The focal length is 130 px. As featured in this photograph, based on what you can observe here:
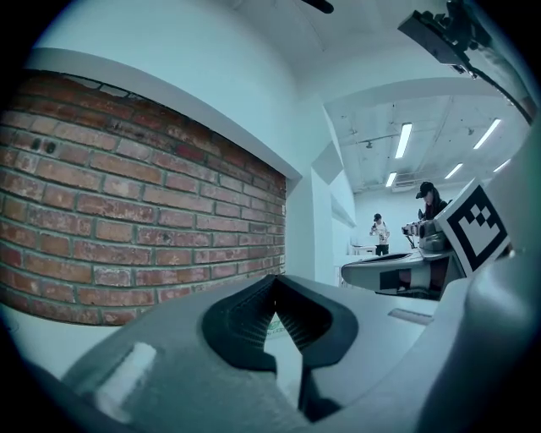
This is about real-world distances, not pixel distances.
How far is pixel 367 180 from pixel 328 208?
4441 mm

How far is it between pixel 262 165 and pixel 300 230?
424 mm

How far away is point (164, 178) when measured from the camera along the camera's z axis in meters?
0.306

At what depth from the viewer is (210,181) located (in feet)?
1.416

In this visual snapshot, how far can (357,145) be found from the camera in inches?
95.55

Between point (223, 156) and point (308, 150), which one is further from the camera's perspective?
point (308, 150)

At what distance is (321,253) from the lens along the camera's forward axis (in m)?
0.723

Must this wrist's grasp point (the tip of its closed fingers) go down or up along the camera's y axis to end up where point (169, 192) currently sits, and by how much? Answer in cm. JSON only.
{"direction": "up", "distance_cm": 12.1}

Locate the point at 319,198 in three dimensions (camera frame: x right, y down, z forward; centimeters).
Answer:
(31.2, -10.9, 79.3)

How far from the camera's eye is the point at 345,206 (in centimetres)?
202.1

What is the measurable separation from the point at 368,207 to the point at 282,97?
16.977 feet

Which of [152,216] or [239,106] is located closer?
[152,216]

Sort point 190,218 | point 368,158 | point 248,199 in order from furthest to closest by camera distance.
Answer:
1. point 368,158
2. point 248,199
3. point 190,218

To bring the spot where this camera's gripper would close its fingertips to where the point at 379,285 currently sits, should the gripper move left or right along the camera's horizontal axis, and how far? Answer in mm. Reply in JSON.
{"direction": "right", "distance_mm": 104}

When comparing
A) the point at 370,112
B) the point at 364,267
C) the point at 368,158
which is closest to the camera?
the point at 364,267

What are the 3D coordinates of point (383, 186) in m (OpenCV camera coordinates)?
(4.309, -1.107, 3.945)

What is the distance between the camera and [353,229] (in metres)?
4.339

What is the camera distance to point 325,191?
2.968 ft

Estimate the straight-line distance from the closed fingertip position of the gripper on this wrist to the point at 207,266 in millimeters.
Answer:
381

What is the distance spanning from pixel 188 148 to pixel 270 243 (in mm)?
563

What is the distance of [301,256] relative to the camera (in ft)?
2.283

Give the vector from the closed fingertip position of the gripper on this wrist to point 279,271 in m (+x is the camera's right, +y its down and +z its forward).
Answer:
(0.036, 0.274, 0.587)

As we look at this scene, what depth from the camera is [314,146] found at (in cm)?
72.3

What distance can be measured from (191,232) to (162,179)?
18.3 cm

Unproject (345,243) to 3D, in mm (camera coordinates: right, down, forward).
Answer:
(1779, 701, 2801)

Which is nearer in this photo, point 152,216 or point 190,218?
point 152,216

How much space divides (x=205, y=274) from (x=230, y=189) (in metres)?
0.329
